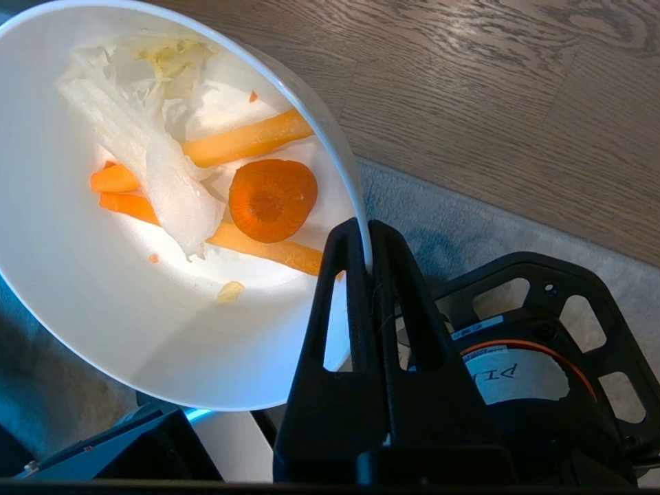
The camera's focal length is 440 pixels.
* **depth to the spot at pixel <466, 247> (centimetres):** 76
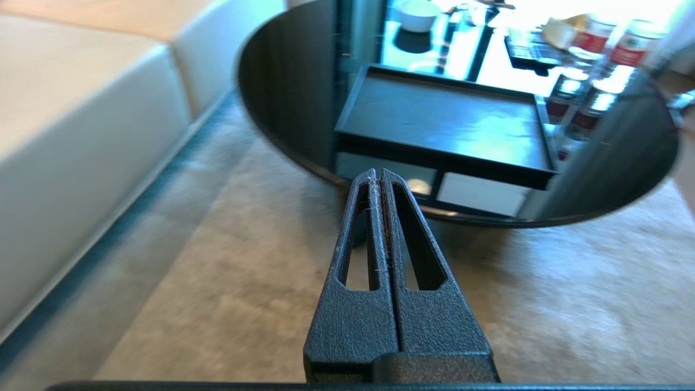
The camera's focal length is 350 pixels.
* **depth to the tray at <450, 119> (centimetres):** 65
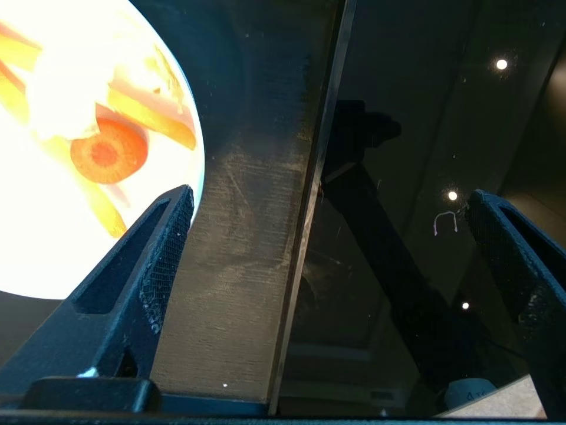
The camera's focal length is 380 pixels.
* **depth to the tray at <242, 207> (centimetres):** 19
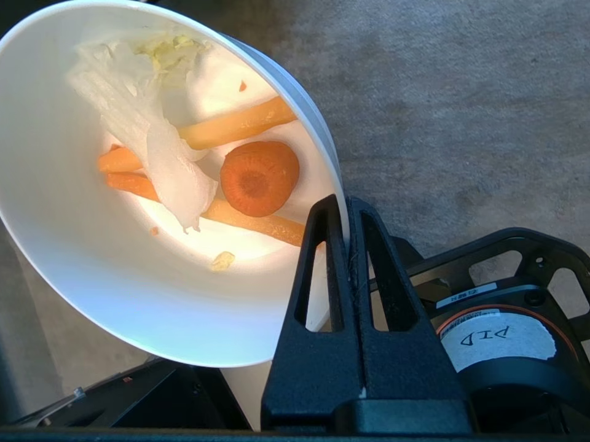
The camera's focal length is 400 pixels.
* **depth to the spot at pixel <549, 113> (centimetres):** 67
